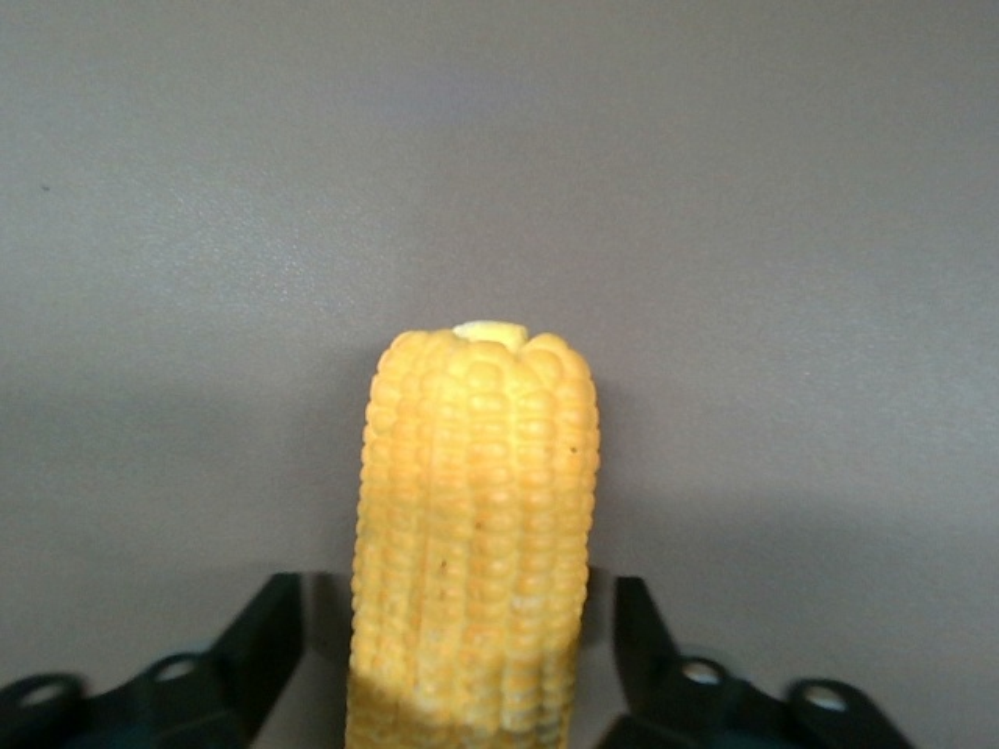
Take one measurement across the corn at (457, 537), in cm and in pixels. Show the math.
Real size ≈ 4.7 cm
Endpoints: (356, 529), (588, 548)
Apparent size = √((588 - 356)² + (548 - 529)²) = 233 px
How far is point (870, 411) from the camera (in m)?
0.157
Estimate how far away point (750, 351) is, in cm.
15.7
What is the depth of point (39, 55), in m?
0.160
